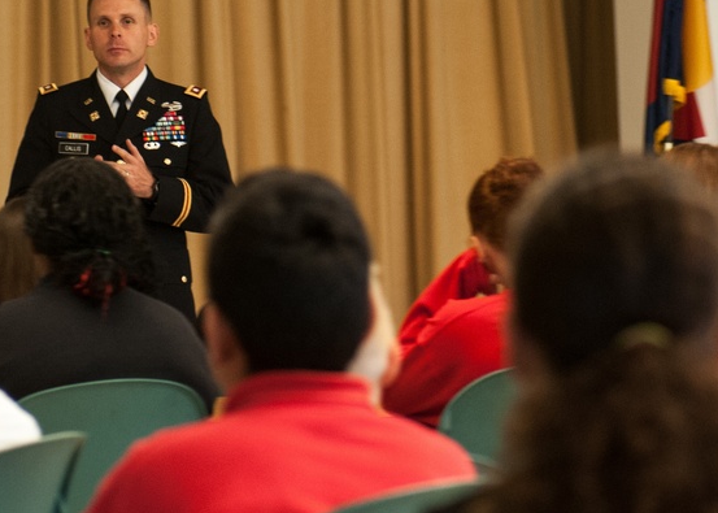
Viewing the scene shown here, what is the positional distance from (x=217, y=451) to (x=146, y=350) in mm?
3205

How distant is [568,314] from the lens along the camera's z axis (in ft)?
7.05

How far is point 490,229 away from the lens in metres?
6.76

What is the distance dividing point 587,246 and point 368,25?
38.2 feet

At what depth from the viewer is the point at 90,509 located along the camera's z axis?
2.96 meters

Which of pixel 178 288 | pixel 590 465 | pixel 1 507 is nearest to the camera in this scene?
pixel 590 465

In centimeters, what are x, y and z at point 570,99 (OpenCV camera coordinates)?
(97, -72, 1430)

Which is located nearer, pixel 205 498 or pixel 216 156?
pixel 205 498

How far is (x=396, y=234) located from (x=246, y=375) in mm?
10668

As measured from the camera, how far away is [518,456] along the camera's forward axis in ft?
6.77

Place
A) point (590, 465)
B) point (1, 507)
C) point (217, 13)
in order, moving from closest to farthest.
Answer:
point (590, 465) → point (1, 507) → point (217, 13)

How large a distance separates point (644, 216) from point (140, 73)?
316 inches

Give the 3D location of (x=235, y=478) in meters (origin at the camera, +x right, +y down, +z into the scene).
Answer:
(-0.11, 0.20, 2.88)

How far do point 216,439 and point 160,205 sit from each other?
6542 millimetres

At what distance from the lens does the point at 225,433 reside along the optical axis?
9.56ft

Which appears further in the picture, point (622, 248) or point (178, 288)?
point (178, 288)

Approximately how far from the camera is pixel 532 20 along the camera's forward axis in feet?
47.0

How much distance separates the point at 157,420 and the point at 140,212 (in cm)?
100

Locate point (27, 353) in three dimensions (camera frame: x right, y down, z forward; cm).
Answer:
(-62, 18, 589)

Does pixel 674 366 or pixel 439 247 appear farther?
pixel 439 247

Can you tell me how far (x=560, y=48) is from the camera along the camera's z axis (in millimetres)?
14269

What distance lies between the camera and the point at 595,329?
214 cm

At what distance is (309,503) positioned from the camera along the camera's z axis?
2.96 metres
